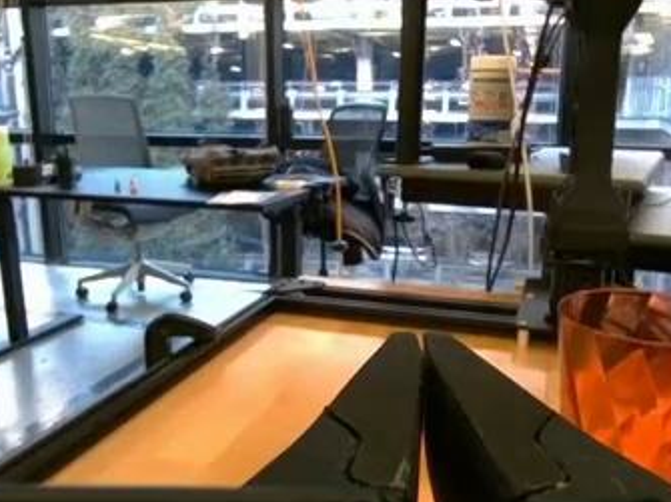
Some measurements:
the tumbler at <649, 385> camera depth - 30.2 centimetres
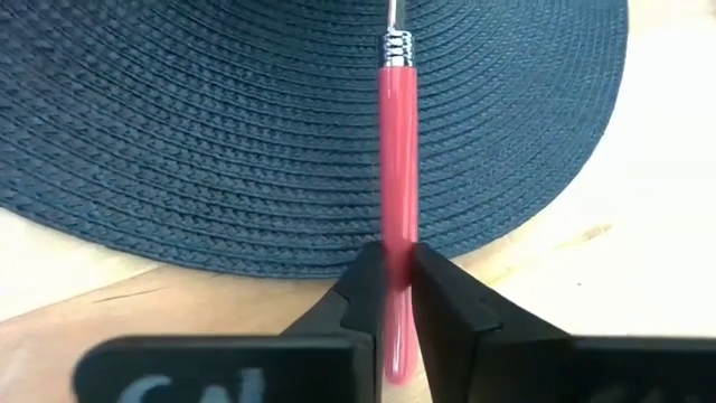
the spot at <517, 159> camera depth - 15.6 centimetres
